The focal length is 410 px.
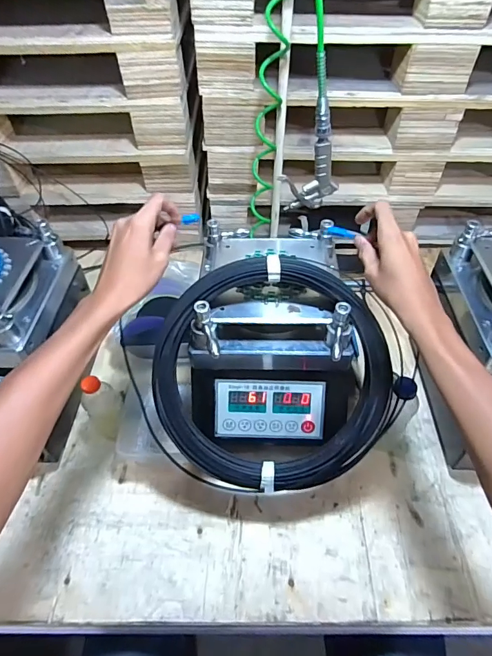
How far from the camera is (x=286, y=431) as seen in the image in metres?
0.596

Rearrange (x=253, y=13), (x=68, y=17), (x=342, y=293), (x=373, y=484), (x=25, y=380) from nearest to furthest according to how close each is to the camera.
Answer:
(x=25, y=380) → (x=342, y=293) → (x=373, y=484) → (x=253, y=13) → (x=68, y=17)

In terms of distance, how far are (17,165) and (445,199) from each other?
112.6 cm

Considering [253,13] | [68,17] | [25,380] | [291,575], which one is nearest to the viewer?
[25,380]

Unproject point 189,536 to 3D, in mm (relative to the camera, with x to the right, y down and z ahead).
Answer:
(-81, 301, 629)

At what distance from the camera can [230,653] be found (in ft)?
3.805

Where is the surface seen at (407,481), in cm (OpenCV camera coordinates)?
(25.8, 24.1, 67.0)

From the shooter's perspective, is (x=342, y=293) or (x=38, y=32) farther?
(x=38, y=32)

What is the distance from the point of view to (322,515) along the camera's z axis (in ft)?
2.112

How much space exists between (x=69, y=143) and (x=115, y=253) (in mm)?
726

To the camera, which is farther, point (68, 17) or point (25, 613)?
point (68, 17)

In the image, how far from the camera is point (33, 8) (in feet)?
3.308

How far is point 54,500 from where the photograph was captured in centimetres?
66.6

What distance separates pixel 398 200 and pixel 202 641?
4.232ft

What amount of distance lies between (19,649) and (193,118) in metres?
1.122

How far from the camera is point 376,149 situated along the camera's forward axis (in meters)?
0.981

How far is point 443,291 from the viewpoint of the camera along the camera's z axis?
2.198 ft

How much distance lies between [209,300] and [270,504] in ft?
1.104

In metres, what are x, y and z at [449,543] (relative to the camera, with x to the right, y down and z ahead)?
(0.296, 0.309, 0.618)

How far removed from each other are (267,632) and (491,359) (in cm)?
46.2

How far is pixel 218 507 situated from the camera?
651 mm

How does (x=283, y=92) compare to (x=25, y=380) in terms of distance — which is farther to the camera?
(x=283, y=92)

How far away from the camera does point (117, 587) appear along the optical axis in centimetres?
59.4
